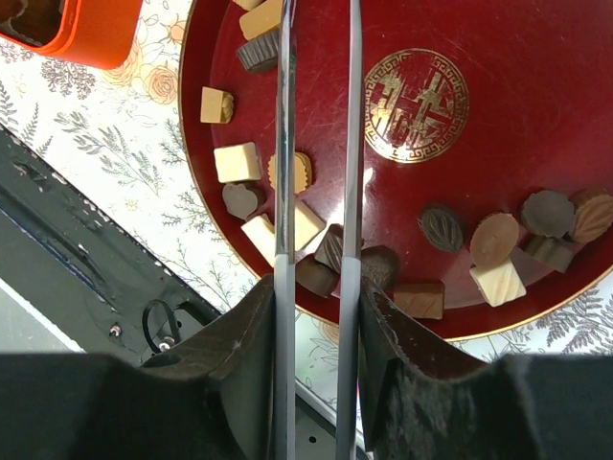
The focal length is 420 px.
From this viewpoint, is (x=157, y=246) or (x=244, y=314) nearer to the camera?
(x=244, y=314)

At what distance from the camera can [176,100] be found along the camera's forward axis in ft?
1.00

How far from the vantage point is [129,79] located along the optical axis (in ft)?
1.02

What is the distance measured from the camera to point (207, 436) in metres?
0.06

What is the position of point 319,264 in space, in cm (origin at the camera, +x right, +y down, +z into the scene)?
(0.9, 2.4, 28.3)

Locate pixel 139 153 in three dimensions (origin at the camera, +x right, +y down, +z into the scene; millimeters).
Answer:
(-128, -58, 323)

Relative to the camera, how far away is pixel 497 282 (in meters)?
0.26

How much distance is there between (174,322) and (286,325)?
243mm

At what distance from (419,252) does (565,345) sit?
118mm

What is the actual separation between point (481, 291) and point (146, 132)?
0.27 meters

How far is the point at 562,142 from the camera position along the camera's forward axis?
0.803ft

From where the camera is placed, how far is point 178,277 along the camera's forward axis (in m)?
0.34

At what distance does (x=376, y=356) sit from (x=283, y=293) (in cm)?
3.4

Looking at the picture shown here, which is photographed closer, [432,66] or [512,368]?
[512,368]

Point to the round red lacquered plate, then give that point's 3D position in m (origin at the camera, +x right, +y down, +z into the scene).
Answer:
(533, 115), at (0.138, -0.069, 0.246)

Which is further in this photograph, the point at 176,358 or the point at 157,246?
the point at 157,246

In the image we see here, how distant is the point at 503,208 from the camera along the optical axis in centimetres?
26.1

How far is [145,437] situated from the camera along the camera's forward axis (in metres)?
0.05
